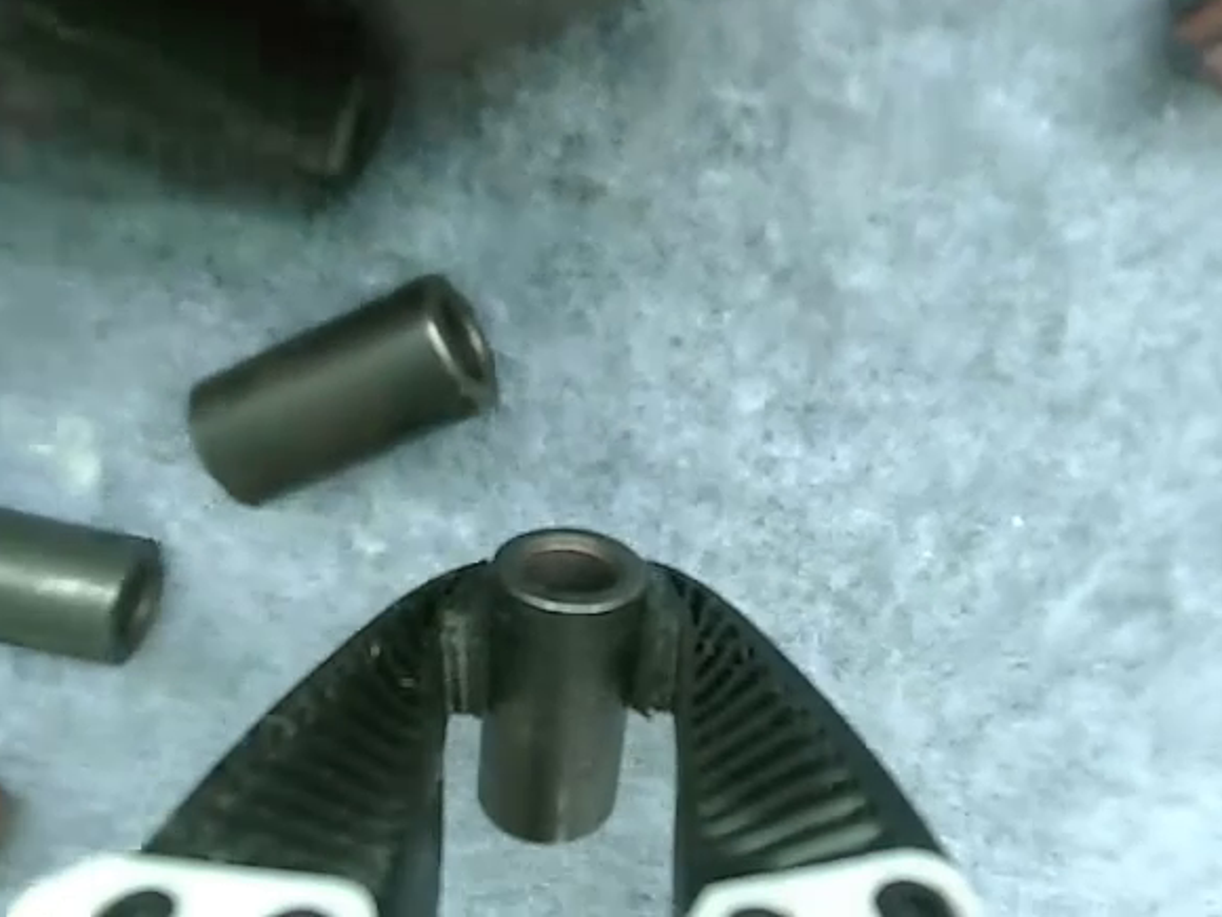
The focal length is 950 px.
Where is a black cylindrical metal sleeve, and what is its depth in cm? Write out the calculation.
Location: (9, 578)
Edge pixels: (21, 644), (47, 520)
Size in the image = sqrt((47 - 21)^2 + (644 - 520)^2) = 127 px
Physical size: about 1.6 cm
Distance from the camera = focal length * physical size / size in the image = 950 * 1.6 / 127 = 12.0 cm
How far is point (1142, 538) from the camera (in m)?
0.133
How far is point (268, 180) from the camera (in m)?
0.114
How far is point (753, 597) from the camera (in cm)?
13.8
